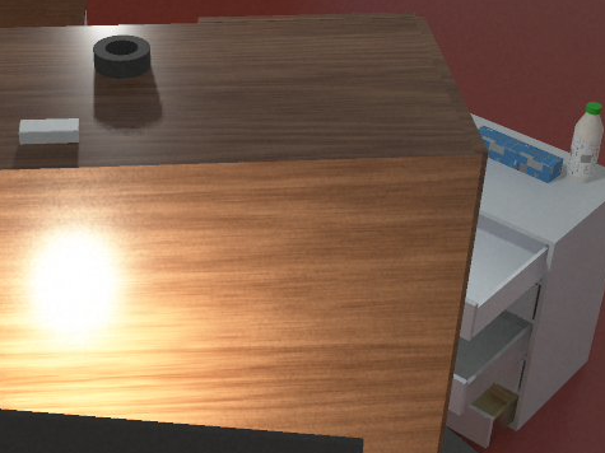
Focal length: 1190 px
If I drew a straight line from the block at (49, 131) to the surface at (368, 232), how long would it be in millimeters? Leave out the unit. 297
Which has the larger depth value, the surface at (280, 424) or the block at (49, 131)? surface at (280, 424)
What's the camera depth reading for the surface at (214, 57) in millimeters? Leave out the unit. 1175
What is the depth value of the surface at (275, 344) in millimeters? Leave out the unit. 1141
What's the depth of the surface at (368, 232) in this frame in millimeters? Leave out the unit. 1078
